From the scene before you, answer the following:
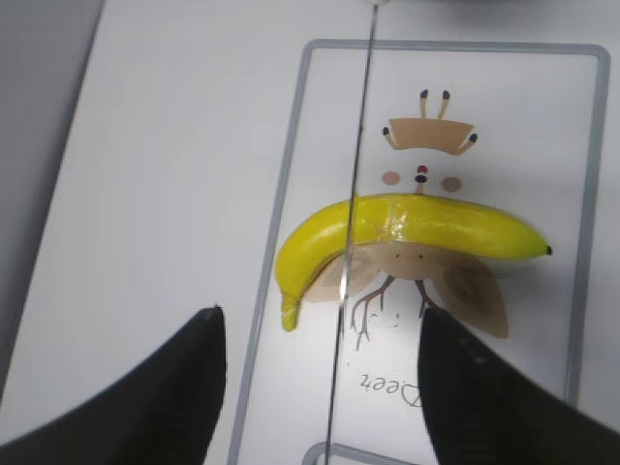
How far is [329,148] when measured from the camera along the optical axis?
1.213 feet

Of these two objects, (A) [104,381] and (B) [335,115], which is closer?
(B) [335,115]

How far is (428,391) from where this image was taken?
11.7 cm

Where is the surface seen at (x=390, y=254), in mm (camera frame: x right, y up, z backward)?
(57, -26, -346)

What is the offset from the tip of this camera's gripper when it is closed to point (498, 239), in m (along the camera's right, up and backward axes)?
(0.115, 0.019, -0.180)

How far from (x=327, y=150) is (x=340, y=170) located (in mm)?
19

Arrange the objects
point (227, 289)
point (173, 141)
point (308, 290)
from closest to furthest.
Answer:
point (308, 290) < point (227, 289) < point (173, 141)

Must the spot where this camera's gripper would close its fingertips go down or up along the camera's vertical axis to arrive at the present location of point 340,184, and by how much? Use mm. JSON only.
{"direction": "up", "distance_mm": 59}

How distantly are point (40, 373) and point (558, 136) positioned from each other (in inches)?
18.26

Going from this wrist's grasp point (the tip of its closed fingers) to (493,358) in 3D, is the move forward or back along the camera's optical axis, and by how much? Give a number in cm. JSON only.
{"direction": "back", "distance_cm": 2.7}

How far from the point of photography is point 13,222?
16.70 inches

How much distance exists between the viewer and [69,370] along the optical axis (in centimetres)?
41.8

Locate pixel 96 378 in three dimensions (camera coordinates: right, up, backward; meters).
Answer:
(-0.184, -0.136, -0.409)

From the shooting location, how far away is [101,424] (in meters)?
0.069

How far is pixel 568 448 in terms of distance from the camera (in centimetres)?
6.5

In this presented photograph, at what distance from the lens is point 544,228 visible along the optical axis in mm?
321

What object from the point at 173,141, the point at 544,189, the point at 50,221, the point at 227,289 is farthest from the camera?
the point at 50,221

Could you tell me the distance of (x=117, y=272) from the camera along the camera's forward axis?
16.35 inches

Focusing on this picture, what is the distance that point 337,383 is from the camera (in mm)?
347

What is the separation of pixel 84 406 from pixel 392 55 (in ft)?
1.125

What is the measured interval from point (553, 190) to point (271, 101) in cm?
22.2

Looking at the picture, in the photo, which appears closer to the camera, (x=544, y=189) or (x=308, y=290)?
(x=544, y=189)

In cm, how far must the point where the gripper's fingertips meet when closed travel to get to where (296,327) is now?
24.6

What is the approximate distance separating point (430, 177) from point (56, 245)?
1.103ft

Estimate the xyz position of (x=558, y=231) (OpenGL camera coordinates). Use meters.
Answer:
(0.164, -0.008, -0.319)

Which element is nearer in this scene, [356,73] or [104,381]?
[356,73]

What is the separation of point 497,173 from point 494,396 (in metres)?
0.278
